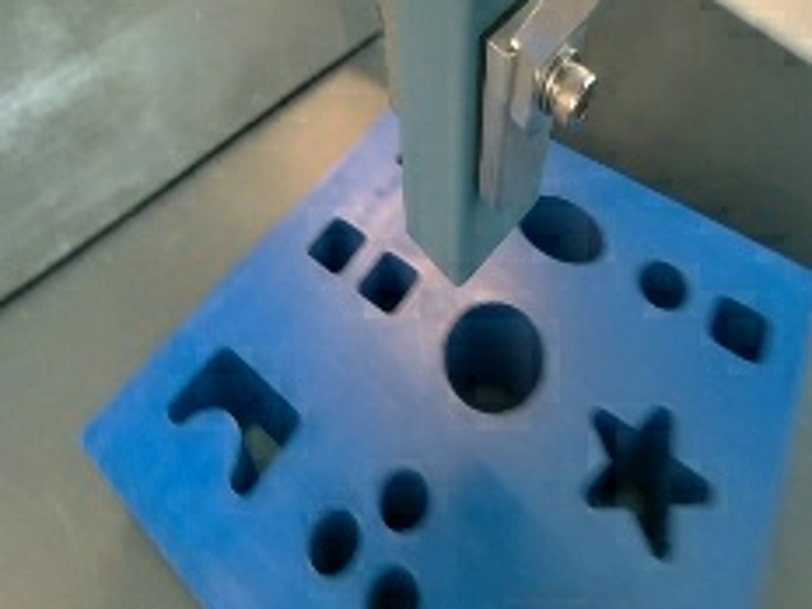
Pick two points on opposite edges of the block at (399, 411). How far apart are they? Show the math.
Real size ≈ 25.0 cm
Edges: (150, 360), (777, 489)
Size in the image = √((777 - 150)² + (489 - 360)²) = 640 px
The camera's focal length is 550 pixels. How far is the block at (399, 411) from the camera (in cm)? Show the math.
Distance from the camera = focal length · real size / size in the image = 550 · 25.0 / 640 = 21.5 cm
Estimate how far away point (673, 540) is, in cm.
18.5
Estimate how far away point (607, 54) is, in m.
0.338
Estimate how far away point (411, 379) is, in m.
0.223
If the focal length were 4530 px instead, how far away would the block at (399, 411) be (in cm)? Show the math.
Distance from the camera = focal length · real size / size in the image = 4530 · 25.0 / 640 = 177.0 cm
